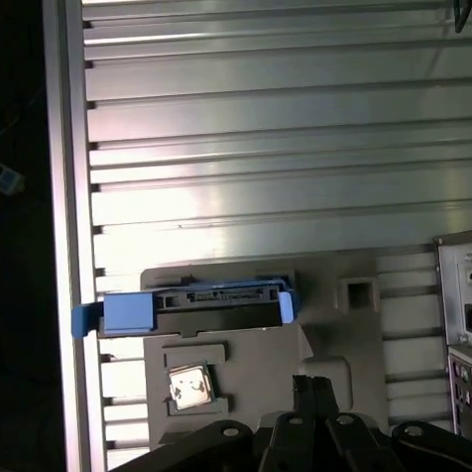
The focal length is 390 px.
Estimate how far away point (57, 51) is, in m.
0.366
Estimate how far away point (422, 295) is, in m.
0.370
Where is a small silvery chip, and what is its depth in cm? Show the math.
Pixel: (190, 386)
Edges: (185, 367), (195, 406)
Apparent size = √((195 − 185)² + (406 − 367)²) = 40 px
Actual size ≈ 3.5 cm
Distance = focal length × actual size / apparent size = 390 × 3.5 / 40 = 34.1 cm
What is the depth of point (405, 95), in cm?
37.7
